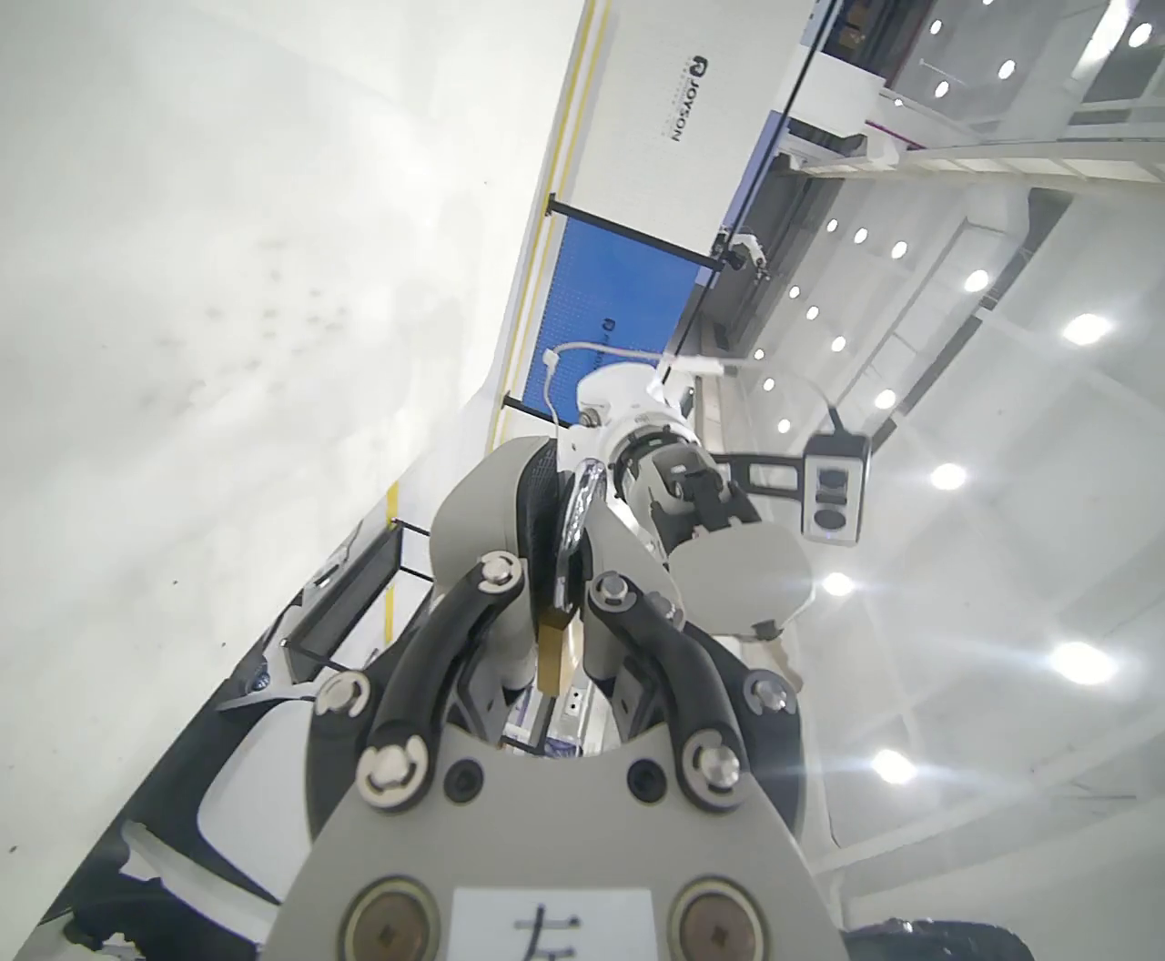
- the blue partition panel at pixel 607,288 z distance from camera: 2820 mm.
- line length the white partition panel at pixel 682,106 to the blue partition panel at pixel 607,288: 1010 mm.
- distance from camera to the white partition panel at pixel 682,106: 2188 mm.
